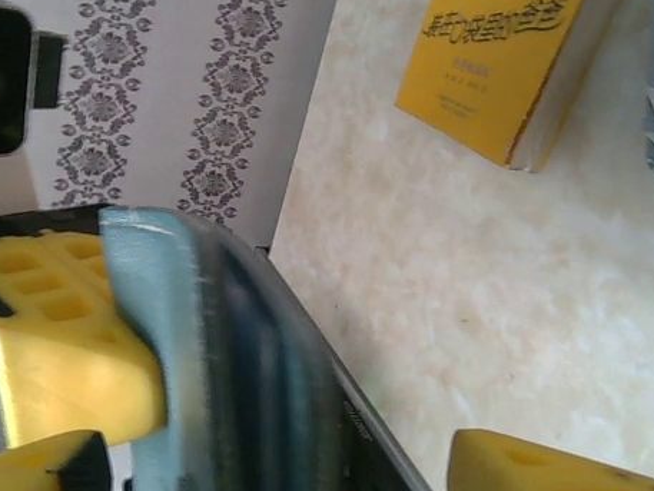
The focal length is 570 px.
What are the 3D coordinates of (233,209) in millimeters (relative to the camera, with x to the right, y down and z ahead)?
(-109, -42, 653)

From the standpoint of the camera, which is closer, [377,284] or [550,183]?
[550,183]

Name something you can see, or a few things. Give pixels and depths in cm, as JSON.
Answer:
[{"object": "yellow book", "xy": [531, 10], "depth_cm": 28.6}]

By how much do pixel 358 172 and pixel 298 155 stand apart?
143mm

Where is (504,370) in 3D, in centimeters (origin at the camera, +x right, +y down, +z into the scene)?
(8.9, 6.3, 29.3)

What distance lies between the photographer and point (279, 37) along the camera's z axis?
0.604 m

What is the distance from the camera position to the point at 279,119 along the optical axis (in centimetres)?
63.5

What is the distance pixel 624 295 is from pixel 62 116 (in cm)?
52.1

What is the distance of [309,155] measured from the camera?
568 millimetres

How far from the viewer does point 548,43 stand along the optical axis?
27.0 centimetres

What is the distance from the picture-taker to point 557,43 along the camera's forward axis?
0.865 ft

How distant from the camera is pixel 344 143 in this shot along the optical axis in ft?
1.638

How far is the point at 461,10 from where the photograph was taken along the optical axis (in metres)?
0.342

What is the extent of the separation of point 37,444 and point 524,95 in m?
0.261

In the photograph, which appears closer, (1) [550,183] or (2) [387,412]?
(1) [550,183]

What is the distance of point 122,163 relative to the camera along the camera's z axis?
589mm

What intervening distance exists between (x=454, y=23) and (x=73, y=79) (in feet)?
1.266

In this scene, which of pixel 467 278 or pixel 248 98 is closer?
pixel 467 278
